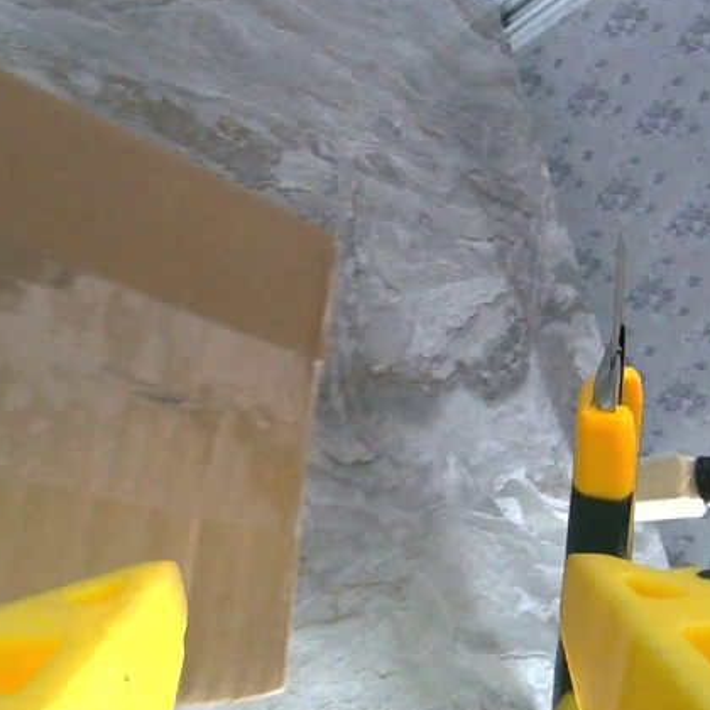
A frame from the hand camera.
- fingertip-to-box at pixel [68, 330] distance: 9.3 cm
